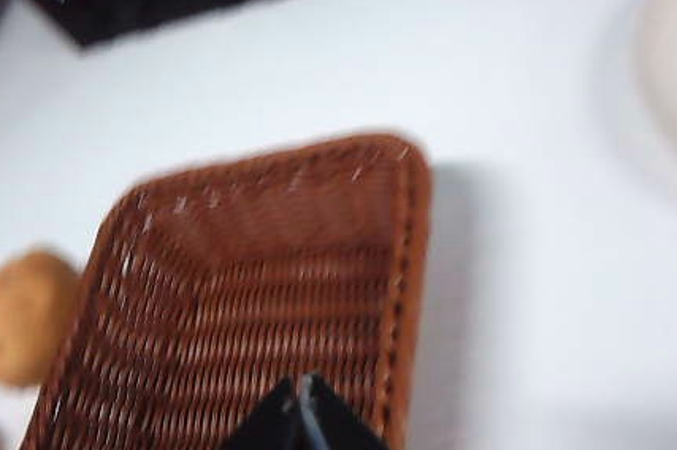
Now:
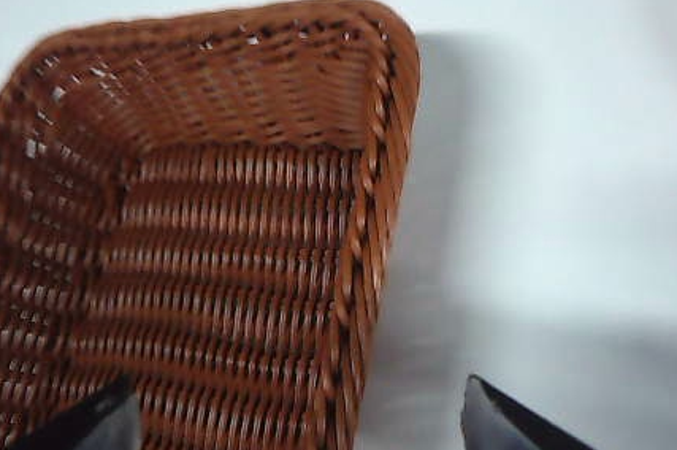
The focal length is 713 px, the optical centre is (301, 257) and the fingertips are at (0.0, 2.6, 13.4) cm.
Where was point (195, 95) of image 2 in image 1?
[256, 216]
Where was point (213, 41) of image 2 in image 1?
[271, 173]
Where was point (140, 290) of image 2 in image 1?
[214, 374]
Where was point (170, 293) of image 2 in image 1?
[240, 374]
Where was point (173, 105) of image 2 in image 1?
[238, 225]
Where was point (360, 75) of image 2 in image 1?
[387, 184]
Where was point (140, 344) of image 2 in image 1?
[216, 417]
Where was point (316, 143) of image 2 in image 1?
[354, 242]
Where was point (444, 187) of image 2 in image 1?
[459, 273]
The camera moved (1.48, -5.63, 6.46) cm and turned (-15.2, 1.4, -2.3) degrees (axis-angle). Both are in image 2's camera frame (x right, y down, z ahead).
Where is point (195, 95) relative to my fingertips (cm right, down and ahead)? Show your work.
Same point in image 1: (256, 216)
Lens distortion: small
Without the rotation = (256, 216) rotated by (15.2, -1.4, 2.3) degrees = (241, 16)
Shift in y = 16 - 95 = -79 px
Pixels from centre = 16 - 257 = -241 px
Depth = (focal length × move down - pixels from centre × move ahead) / shift = (713 × (-5.63) - (-241) × 6.46) / (-79) = (-4014.19 - (-1556.86)) / (-79) = -2457.33 / (-79) = 31.1 cm
Right of the camera = (x - centre x) × depth / focal length = (195 - 301) × 31.1 / 713 = -4.6 cm
Down from the camera = (y - centre y) × depth / focal length = (95 - 257) × 31.1 / 713 = -7.1 cm
Offset = (right, down, depth) - fingertips = (-4.6, -7.1, 31.1) - (0.0, 2.6, 13.4) = (-4.6, -9.7, 17.7) cm
Between the fingers? no
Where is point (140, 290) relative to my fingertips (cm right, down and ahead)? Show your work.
Same point in image 1: (214, 374)
Lens distortion: small
Without the rotation = (214, 374) rotated by (15.2, -1.4, 2.3) degrees = (196, 180)
Shift in y = 180 - 290 = -110 px
Pixels from centre = 180 - 257 = -77 px
Depth = (focal length × move down - pixels from centre × move ahead) / shift = (713 × (-5.63) - (-77) × 6.46) / (-110) = (-4014.19 - (-497.42)) / (-110) = -3516.77 / (-110) = 32.0 cm
Right of the camera = (x - centre x) × depth / focal length = (140 - 301) × 32.0 / 713 = -7.2 cm
Down from the camera = (y - centre y) × depth / focal length = (290 - 257) × 32.0 / 713 = 1.5 cm
Offset = (right, down, depth) - fingertips = (-7.2, 1.5, 32.0) - (0.0, 2.6, 13.4) = (-7.2, -1.1, 18.6) cm
Between the fingers? no
